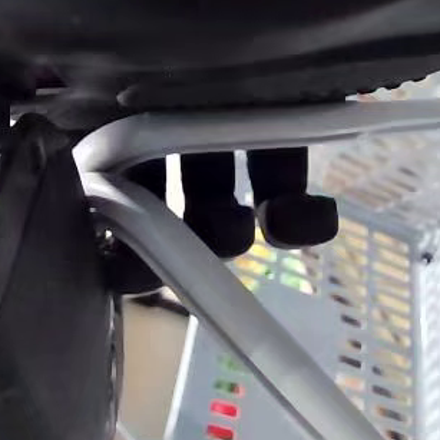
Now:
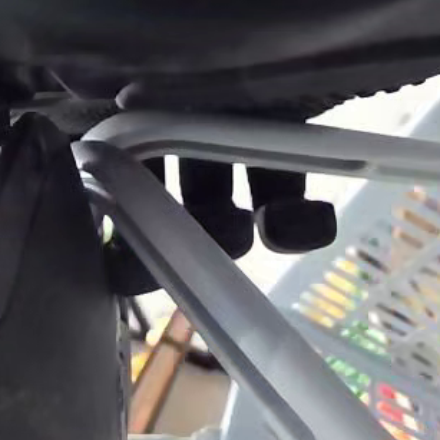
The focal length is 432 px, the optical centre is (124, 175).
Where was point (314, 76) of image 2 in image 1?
on the gripper
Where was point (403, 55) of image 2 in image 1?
on the gripper
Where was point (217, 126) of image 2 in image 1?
moved
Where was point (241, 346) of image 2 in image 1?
moved
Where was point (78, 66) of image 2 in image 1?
on the gripper
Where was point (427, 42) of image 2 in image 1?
on the gripper
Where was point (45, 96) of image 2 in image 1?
on the gripper
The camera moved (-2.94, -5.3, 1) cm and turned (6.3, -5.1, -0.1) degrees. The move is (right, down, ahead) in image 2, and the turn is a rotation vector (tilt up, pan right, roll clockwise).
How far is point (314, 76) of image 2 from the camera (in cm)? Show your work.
Match in image 1: it moves with the camera, so can't triangulate
Depth ≈ 6.5 cm
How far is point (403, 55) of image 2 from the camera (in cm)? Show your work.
Match in image 1: it moves with the camera, so can't triangulate
Depth ≈ 6.2 cm
